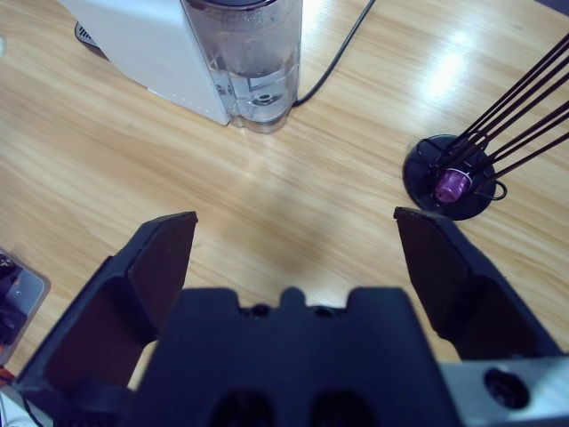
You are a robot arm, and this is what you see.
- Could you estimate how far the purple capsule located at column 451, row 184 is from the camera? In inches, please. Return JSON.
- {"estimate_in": 11.2}
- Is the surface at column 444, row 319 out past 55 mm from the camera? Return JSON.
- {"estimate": true}
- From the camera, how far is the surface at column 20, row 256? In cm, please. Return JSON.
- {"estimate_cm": 31.6}
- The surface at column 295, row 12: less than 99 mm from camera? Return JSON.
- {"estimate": false}
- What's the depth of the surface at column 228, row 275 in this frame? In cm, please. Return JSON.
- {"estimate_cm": 31.1}
